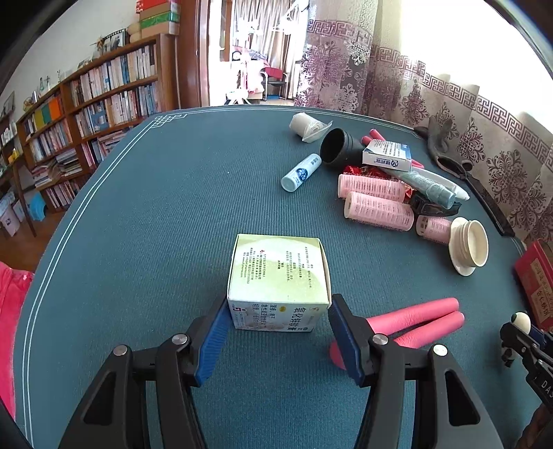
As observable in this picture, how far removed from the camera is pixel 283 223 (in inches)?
7.64

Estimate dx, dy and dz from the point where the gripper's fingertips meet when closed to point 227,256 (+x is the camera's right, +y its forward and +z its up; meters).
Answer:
(-0.042, 0.037, 0.024)

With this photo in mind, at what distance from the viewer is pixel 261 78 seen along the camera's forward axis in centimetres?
309.0

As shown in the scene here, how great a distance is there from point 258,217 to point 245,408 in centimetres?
15.7

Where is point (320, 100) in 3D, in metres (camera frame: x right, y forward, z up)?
(0.105, 0.455, 0.370)

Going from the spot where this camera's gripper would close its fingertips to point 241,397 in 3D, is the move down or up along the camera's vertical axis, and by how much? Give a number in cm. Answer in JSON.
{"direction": "down", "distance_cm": 5.9}

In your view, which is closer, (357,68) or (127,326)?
(127,326)

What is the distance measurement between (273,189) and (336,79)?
0.422 metres

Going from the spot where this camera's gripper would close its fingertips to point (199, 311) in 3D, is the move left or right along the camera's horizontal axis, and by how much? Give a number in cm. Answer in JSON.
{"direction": "left", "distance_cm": 5.7}

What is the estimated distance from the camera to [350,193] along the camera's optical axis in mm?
192

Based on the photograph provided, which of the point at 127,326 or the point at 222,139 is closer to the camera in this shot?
the point at 127,326

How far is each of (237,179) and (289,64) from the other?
4.466 meters

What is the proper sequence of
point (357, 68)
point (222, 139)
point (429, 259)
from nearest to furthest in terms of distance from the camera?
point (429, 259)
point (222, 139)
point (357, 68)

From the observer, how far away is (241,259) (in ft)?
0.371

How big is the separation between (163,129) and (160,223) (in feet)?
0.899

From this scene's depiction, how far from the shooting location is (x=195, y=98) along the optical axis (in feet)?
3.514

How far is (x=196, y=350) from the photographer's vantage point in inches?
2.68

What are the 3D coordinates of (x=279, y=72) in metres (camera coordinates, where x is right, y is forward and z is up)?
(-0.008, 3.252, 3.417)

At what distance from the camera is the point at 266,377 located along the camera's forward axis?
0.372ft

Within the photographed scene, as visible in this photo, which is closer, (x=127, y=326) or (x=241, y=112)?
(x=127, y=326)

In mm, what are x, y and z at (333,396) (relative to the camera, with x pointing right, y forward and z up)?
(33, 106, -97)

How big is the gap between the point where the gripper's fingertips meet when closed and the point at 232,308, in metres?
0.035

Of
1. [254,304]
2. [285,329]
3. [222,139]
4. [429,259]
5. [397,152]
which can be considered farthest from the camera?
[222,139]

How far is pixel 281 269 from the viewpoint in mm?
110

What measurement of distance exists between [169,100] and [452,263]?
143.8 cm

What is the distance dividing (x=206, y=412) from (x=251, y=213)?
0.170m

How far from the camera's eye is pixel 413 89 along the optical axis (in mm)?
400
